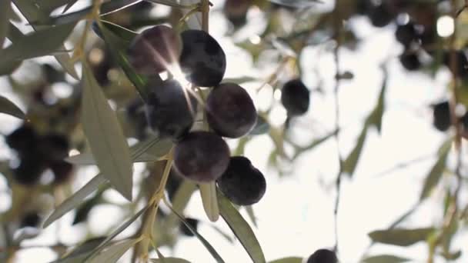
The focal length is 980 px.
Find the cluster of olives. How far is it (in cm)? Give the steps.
Position in the image: (185, 105)
Endpoints: (155, 27), (246, 204)
Apparent span = sqrt((246 - 155)**2 + (204 - 27)**2) = 199 px
Actual span ~ 6.7 cm
Distance = focal length * actual span / apparent span = 980 * 6.7 / 199 = 33.0 cm
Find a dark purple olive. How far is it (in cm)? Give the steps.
Position in the image: (169, 108)
Endpoints: (162, 82), (178, 138)
Apparent span = sqrt((178 - 162)**2 + (138 - 82)**2) = 58 px
Actual span ~ 1.9 cm
Distance = focal length * actual span / apparent span = 980 * 1.9 / 58 = 32.1 cm
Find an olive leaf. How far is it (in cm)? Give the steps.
Position in the image: (105, 136)
Endpoints: (83, 62), (128, 199)
Apparent span = sqrt((128 - 83)**2 + (199 - 62)**2) = 144 px
Actual span ~ 4.7 cm
Distance = focal length * actual span / apparent span = 980 * 4.7 / 144 = 32.0 cm
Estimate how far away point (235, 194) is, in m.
0.353
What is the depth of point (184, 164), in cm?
33.2
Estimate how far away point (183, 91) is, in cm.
32.4
